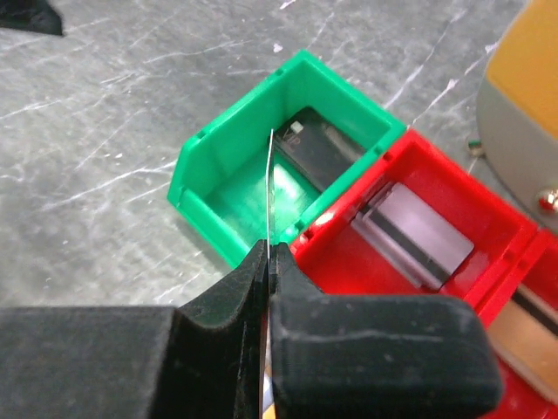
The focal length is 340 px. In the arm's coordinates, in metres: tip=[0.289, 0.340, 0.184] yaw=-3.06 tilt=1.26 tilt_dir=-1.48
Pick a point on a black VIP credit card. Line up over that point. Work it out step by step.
Black VIP credit card: at (320, 152)
Going straight down, the gripper lands at: (289, 295)
Error right in the image ~ 0.031 m
Error up in the image ~ 0.132 m
Image right, in the arm's axes = (cos(yaw), sin(yaw)) = (cos(-3.06), sin(-3.06)) = (-0.997, -0.082)
Image up, in the arm's axes = (-sin(yaw), cos(yaw)) = (0.082, -0.997)
Move = error right * image right + error up * image up = 0.031 * (-0.997, -0.082) + 0.132 * (0.082, -0.997) = (-0.020, -0.134) m
Goal = tip + move = (0.289, 0.340) + (-0.020, -0.134) = (0.269, 0.206) m
Length of the move = sqrt((-0.020)**2 + (-0.134)**2) = 0.135 m
Lined up to begin with (within 0.02 m)? 0.135 >= 0.02, so no
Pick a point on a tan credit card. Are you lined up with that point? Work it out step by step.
Tan credit card: at (524, 331)
Going straight down, the gripper lands at: (289, 295)
Error right in the image ~ 0.194 m
Error up in the image ~ -0.031 m
Image right, in the arm's axes = (cos(yaw), sin(yaw)) = (cos(-3.06), sin(-3.06)) = (-0.997, -0.082)
Image up, in the arm's axes = (-sin(yaw), cos(yaw)) = (0.082, -0.997)
Move = error right * image right + error up * image up = 0.194 * (-0.997, -0.082) + (-0.031) * (0.082, -0.997) = (-0.196, 0.015) m
Goal = tip + move = (0.289, 0.340) + (-0.196, 0.015) = (0.093, 0.355) m
Length of the move = sqrt((-0.196)**2 + 0.015**2) = 0.197 m
Lined up (within 0.02 m)? 0.197 >= 0.02, so no
